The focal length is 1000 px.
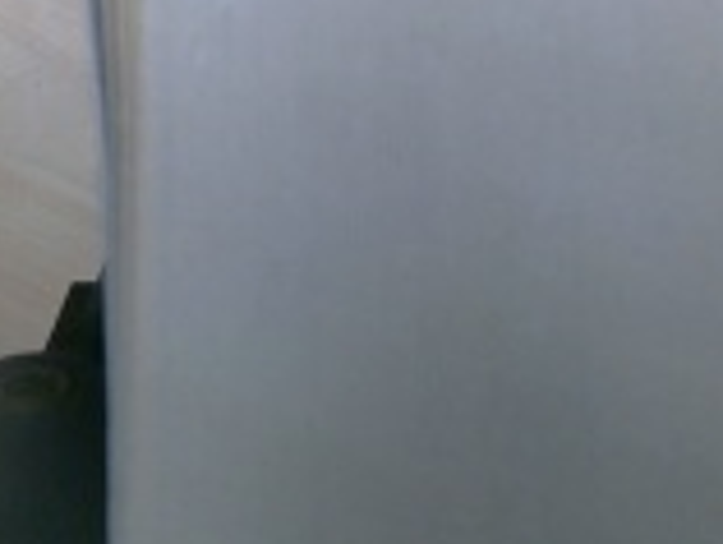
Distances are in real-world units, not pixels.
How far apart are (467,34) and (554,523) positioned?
3.2cm

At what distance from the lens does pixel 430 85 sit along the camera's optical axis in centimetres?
6.8

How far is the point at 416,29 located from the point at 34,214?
27.8 cm

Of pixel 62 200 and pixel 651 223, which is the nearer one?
pixel 651 223

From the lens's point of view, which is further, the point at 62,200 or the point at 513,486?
the point at 62,200

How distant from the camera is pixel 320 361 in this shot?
6.6cm

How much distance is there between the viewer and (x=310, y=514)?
0.065 meters

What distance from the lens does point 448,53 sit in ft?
0.223

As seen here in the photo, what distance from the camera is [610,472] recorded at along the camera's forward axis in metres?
0.066

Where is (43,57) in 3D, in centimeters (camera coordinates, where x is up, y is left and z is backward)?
(7.2, 10.8, -32.6)

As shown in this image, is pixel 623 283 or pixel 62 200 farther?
pixel 62 200

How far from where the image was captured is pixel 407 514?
0.066 metres

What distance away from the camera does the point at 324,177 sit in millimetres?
67

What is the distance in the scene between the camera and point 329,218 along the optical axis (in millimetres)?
67

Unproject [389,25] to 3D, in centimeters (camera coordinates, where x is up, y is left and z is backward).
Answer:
(1.7, -0.2, -6.8)

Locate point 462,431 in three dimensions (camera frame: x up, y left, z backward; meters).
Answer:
(-0.010, -0.006, -0.066)

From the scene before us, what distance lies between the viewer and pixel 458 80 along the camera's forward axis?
0.068 m
